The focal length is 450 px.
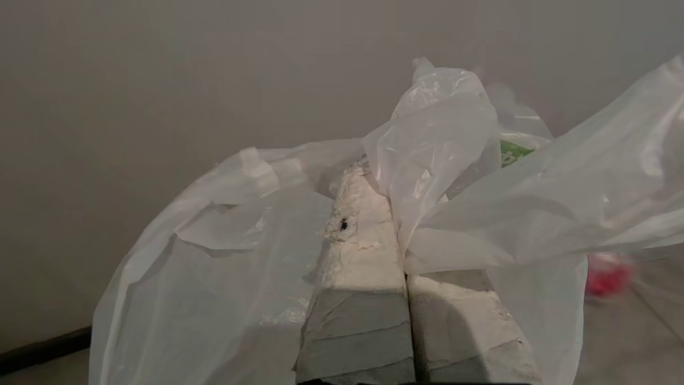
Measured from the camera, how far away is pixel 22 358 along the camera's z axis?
83.9 centimetres

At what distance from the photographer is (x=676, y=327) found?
0.760 meters

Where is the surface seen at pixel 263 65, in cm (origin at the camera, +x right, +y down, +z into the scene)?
(-9.2, -14.7, 52.8)

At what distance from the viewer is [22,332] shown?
2.693 feet

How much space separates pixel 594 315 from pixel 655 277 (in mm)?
162

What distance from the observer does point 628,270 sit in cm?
84.3

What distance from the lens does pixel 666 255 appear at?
857 mm

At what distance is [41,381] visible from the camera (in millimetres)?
805

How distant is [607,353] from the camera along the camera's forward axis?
74.0 centimetres

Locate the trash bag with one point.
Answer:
[533,187]

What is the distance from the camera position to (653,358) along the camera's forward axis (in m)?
0.725

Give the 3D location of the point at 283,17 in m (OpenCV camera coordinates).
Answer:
(-0.065, -0.193, 0.504)
